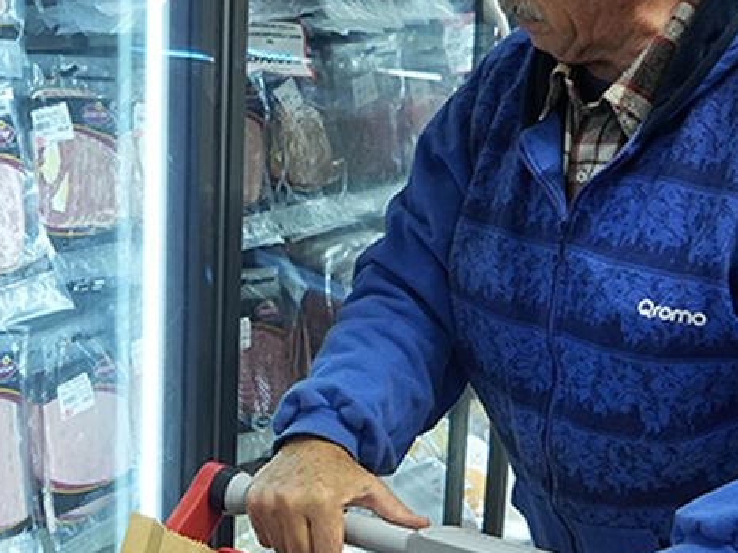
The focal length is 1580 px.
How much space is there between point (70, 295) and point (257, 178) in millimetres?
418

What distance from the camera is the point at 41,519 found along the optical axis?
2.47 metres

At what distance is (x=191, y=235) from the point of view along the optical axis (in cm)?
243

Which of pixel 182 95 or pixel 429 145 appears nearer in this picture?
pixel 429 145

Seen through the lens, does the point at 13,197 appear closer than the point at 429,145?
No

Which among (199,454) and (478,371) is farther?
(199,454)

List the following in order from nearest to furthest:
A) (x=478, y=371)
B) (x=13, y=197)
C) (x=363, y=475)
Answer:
(x=363, y=475), (x=478, y=371), (x=13, y=197)

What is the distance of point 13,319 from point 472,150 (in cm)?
95

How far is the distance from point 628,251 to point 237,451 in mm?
1390

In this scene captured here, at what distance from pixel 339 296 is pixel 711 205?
163 centimetres

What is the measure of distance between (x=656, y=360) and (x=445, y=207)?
294 mm

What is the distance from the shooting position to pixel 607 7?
152cm

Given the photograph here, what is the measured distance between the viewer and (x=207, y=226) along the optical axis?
7.97 feet

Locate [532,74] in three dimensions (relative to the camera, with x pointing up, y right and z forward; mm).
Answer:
(200, 161, 1617)

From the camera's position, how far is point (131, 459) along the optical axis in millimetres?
2605

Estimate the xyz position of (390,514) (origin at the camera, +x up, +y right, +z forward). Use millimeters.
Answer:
(-196, 17, 1293)

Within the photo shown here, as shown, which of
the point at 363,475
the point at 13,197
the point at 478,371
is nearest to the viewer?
the point at 363,475

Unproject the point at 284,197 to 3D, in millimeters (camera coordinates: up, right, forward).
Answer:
(139, -152, 2825)

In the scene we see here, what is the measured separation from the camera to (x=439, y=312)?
162 cm

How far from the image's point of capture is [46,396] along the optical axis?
2449 millimetres

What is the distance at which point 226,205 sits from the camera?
2.44m

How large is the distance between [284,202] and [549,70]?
1246 mm

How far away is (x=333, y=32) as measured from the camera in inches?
114
